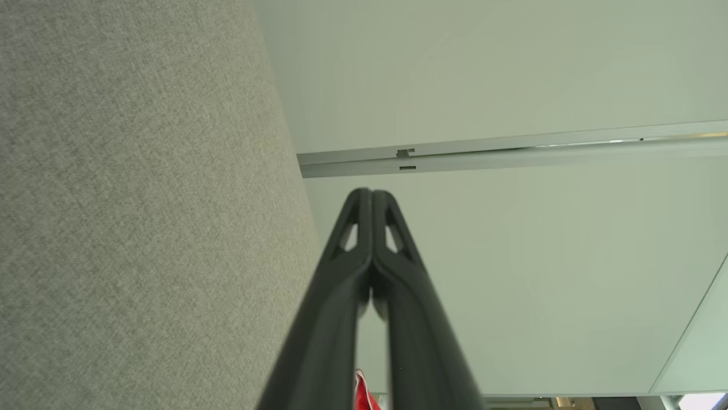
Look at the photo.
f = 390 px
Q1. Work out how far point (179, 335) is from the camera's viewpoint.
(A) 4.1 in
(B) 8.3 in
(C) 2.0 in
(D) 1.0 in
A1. (B) 8.3 in

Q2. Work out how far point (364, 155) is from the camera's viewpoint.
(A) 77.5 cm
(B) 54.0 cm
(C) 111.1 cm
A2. (A) 77.5 cm

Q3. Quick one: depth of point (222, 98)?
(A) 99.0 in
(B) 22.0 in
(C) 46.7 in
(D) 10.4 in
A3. (D) 10.4 in

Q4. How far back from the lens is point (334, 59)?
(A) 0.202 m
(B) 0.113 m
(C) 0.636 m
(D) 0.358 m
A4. (C) 0.636 m

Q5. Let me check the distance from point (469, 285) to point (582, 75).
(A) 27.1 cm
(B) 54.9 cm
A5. (B) 54.9 cm

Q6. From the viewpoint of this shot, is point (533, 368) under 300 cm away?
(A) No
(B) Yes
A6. (B) Yes

